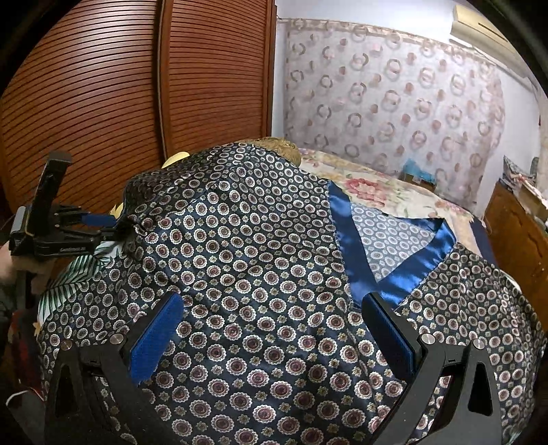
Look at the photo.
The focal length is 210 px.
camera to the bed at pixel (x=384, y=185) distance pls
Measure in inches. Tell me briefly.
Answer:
The distance between the lens and the bed at pixel (x=384, y=185) is 47.2 inches.
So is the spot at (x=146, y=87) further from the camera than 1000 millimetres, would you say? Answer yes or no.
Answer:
no
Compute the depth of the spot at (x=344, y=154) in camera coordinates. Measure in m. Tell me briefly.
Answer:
From the viewpoint of this photo, the spot at (x=344, y=154) is 2.038 metres away.
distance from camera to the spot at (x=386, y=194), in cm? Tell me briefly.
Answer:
The spot at (x=386, y=194) is at a depth of 109.2 centimetres.
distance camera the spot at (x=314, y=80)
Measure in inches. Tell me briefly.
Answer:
The spot at (x=314, y=80) sits 69.6 inches from the camera.
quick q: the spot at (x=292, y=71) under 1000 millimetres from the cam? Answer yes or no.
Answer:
no
